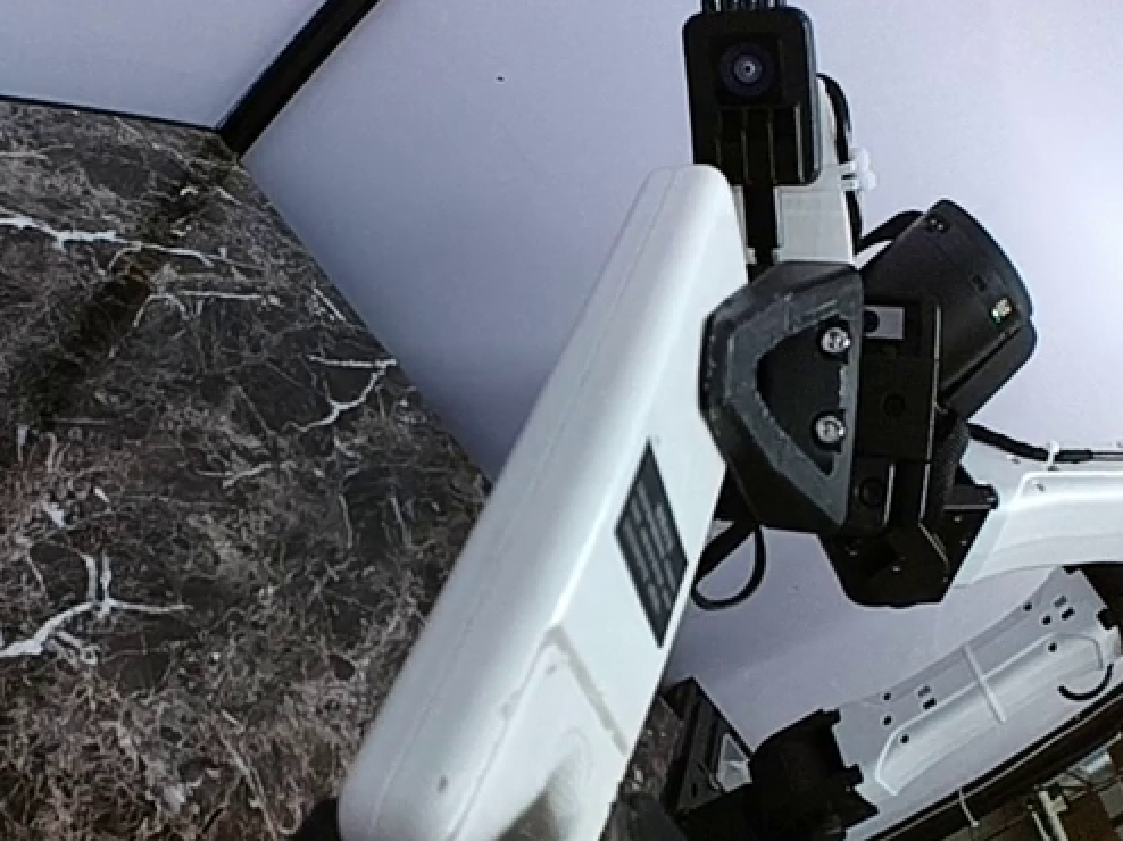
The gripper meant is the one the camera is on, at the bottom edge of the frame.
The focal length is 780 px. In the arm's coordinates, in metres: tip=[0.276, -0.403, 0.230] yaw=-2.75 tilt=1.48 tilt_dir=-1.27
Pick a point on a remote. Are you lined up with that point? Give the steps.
Remote: pixel (567, 596)
Going straight down, the gripper lands at: (486, 827)
Offset right in the picture ≈ -0.013 m (measured parallel to the ground, though from here the point appears right of the landing spot)
Offset up in the picture ≈ 0.015 m
Picture right, in the arm's axes = (cos(yaw), sin(yaw)) = (cos(-2.75), sin(-2.75)) = (-0.924, -0.382)
Picture up, in the arm's axes = (-sin(yaw), cos(yaw)) = (0.382, -0.924)
Move = offset right × picture right + offset up × picture up = -0.013 × (-0.924, -0.382) + 0.015 × (0.382, -0.924) = (0.018, -0.009) m
Target = tip + move = (0.276, -0.403) + (0.018, -0.009) = (0.294, -0.412) m
Distance to move = √(0.018² + (-0.009)²) = 0.02012 m
Lined up (within 0.02 m)? 0.02012 ≥ 0.02, so no
